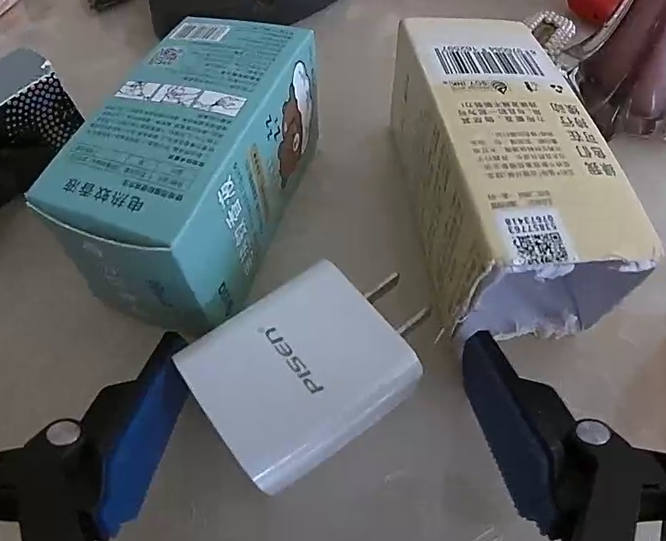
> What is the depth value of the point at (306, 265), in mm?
142 millimeters
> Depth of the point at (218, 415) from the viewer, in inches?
3.5 inches
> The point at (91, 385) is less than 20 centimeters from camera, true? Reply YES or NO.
YES
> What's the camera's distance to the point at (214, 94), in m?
0.111 meters
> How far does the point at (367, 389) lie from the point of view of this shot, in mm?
94 millimeters
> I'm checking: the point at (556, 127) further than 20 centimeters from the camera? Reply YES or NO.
NO
